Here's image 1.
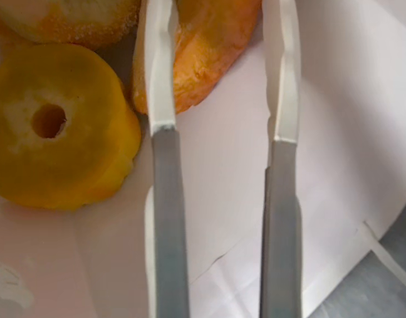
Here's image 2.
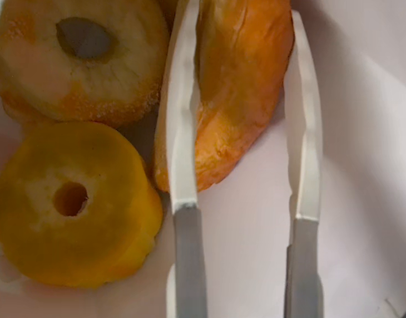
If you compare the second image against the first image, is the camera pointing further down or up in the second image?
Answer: Up.
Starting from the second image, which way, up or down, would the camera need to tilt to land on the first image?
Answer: Down.
